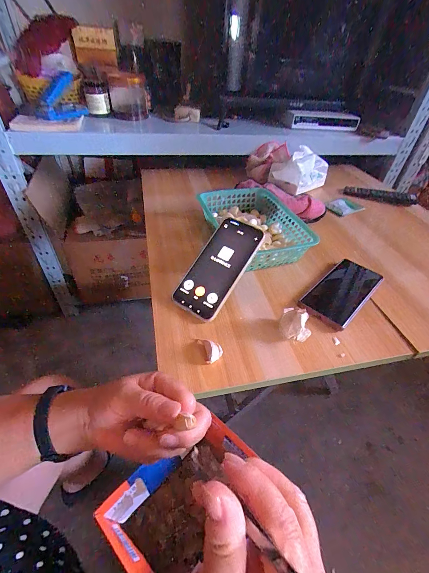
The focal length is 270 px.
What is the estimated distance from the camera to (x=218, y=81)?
71.6 cm

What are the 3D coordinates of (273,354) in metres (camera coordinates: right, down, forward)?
(0.078, 0.090, 0.366)

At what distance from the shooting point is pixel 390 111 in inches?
31.45

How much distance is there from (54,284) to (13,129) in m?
0.471

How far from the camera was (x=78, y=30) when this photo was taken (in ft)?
2.328

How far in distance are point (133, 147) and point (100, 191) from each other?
27.3 centimetres

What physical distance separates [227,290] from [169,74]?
2.142 ft

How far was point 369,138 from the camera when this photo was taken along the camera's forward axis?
2.758 feet

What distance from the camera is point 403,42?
2.300 feet

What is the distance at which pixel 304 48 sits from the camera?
706 millimetres

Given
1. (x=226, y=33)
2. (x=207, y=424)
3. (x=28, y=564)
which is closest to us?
(x=207, y=424)

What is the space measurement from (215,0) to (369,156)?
2.046 ft

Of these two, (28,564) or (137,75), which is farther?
(137,75)

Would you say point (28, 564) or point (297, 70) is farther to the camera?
point (297, 70)

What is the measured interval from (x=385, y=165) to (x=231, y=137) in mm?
512

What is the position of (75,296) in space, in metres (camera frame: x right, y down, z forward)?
(-0.484, 0.033, 0.959)

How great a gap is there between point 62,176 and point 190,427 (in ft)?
2.990

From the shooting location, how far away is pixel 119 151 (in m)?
0.697

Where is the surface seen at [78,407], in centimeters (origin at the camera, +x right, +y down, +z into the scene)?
(-13.3, 11.9, 27.0)

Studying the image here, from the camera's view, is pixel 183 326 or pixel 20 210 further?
pixel 20 210

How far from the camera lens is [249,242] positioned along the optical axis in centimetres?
41.7

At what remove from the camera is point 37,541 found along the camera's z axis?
1.140ft

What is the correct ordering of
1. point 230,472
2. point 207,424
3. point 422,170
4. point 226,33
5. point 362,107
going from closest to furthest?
point 230,472, point 207,424, point 226,33, point 362,107, point 422,170
